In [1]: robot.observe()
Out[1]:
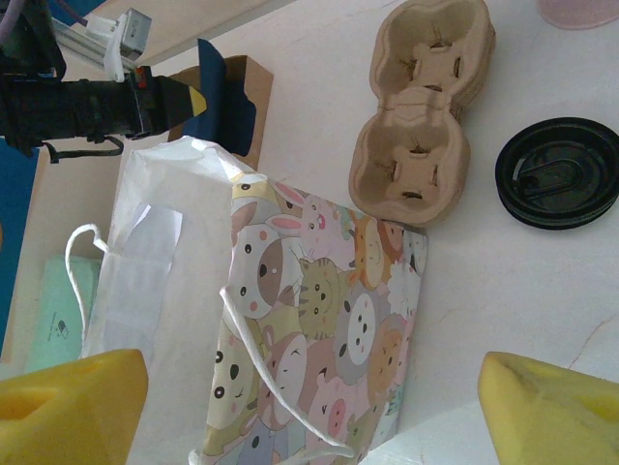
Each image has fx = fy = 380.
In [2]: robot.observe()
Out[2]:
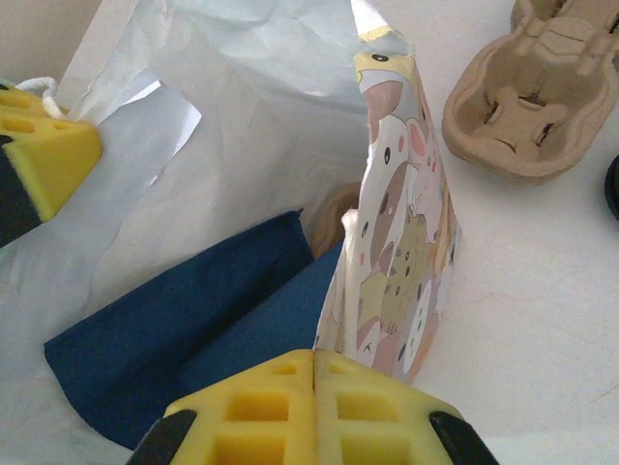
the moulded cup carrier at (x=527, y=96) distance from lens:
31.8 centimeters.
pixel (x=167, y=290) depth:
20.8 centimeters.
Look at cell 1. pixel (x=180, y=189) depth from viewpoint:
28.6 centimeters.
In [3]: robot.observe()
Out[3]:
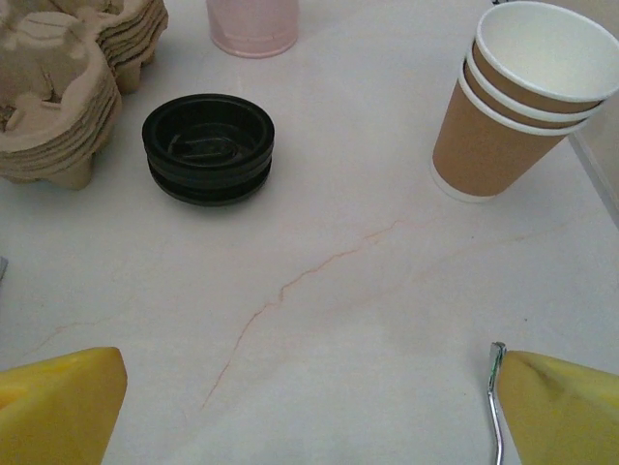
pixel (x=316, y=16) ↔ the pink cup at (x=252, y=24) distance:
11.0 centimeters.
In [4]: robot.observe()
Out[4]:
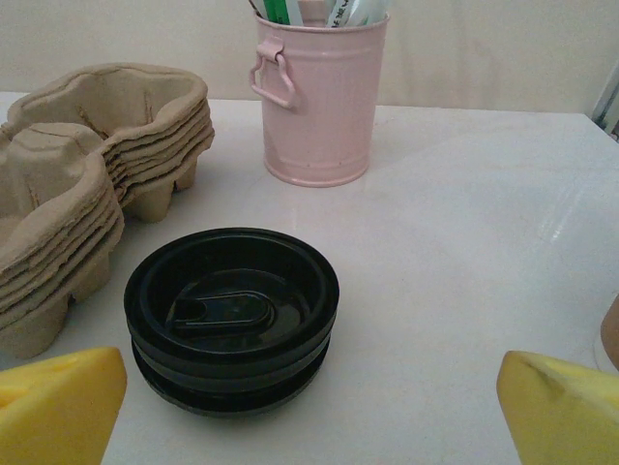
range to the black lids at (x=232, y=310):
17.5 centimeters.
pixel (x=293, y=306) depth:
18.5 centimeters.
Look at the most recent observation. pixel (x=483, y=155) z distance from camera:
34.6 centimeters.
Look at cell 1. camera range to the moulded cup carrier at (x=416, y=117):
34.7 centimeters.
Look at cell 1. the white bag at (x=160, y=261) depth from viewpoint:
28.5 centimeters.
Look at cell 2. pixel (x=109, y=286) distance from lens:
18.5 centimeters.
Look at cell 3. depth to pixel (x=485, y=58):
21.5 centimeters.
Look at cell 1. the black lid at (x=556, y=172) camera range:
31.7 centimeters.
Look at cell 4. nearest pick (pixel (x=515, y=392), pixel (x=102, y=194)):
Pixel (x=515, y=392).
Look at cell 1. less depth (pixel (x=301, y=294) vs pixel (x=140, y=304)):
Pixel (x=301, y=294).
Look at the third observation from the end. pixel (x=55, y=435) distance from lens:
15.7 centimeters.
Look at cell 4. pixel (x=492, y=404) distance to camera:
17.1 centimeters.
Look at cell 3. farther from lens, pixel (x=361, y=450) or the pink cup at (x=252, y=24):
The pink cup at (x=252, y=24).
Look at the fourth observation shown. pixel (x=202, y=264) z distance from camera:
19.4 centimeters.
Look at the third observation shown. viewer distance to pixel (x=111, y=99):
26.2 centimeters.
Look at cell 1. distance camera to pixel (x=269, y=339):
20.2 centimeters.
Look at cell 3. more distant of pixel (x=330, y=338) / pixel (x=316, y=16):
Pixel (x=316, y=16).
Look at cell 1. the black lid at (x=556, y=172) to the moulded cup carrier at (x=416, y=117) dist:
12.7 centimeters.
